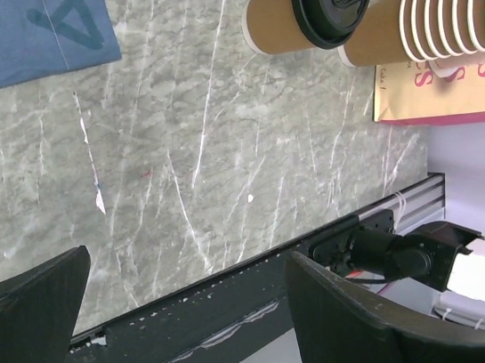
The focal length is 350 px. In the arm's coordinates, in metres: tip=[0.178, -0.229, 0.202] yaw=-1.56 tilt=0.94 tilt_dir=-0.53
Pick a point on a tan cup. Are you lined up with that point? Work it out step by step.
Tan cup: at (270, 27)
Going straight down, the gripper lands at: (69, 213)
Gap right in the picture ≈ 0.182 m
Gap up in the picture ≈ 0.180 m
Picture right, in the arm's axes = (cos(yaw), sin(yaw)) = (cos(-1.56), sin(-1.56)) = (0.011, -1.000)
Picture up, in the arm's axes = (-sin(yaw), cos(yaw)) = (1.000, 0.011)
Move = gap right × picture right + gap up × picture up = 0.182 × (0.011, -1.000) + 0.180 × (1.000, 0.011) = (0.182, -0.180) m
New position = tip + move = (0.178, -0.229) + (0.182, -0.180) = (0.360, -0.409) m
Length of the move = √(0.182² + (-0.180)²) = 0.256 m
Lined up (within 0.02 m)? 0.256 ≥ 0.02, so no
